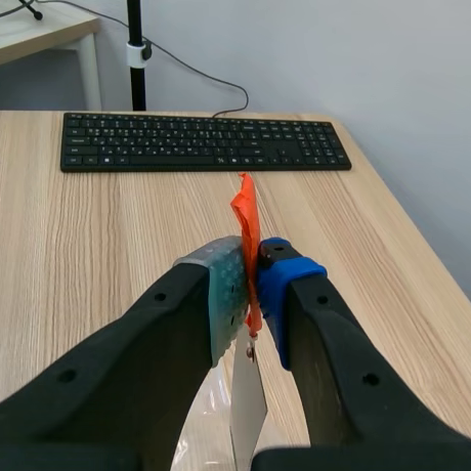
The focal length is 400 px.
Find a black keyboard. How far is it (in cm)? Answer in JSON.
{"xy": [204, 141], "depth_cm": 58.8}
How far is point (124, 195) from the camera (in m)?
0.50
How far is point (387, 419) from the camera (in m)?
0.06
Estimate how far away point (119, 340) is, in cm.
7.2
